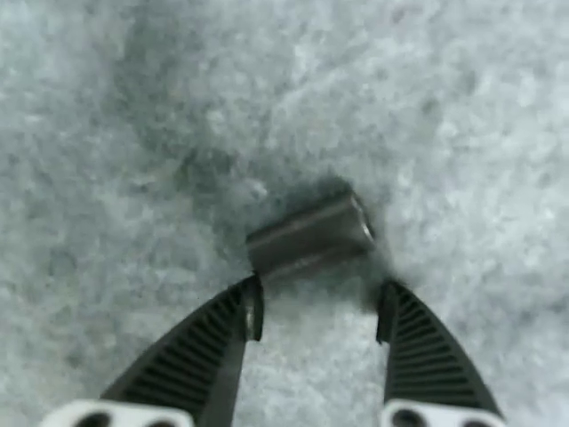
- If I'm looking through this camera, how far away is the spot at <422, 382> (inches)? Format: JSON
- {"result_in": 3.2}
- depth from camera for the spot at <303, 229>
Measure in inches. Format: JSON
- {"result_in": 4.2}
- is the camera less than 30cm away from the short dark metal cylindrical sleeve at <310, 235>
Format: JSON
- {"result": true}
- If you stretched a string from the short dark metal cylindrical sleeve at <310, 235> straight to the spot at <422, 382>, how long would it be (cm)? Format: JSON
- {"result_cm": 4.4}
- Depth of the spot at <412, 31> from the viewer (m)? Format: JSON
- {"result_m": 0.104}
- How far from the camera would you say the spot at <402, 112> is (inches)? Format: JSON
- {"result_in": 4.2}
